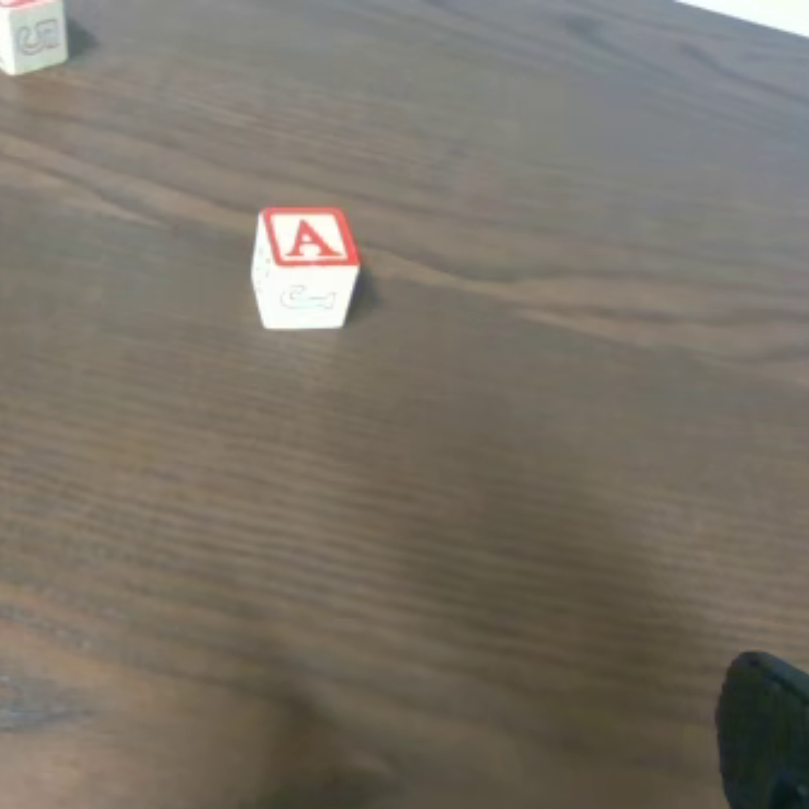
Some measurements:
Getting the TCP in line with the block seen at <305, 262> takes 8 millimeters to the left and 15 millimeters up.
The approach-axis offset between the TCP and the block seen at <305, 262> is 184 millimeters.
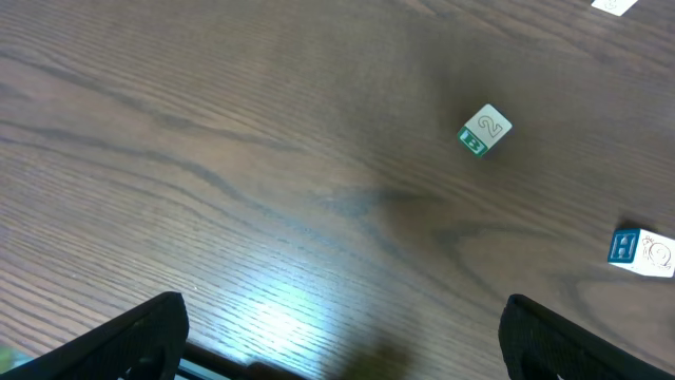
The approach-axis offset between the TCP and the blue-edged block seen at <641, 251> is 150 millimeters.
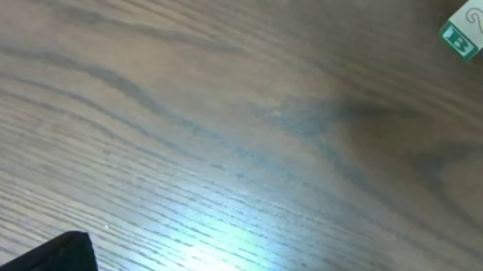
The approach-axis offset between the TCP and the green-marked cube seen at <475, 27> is 217 millimeters.
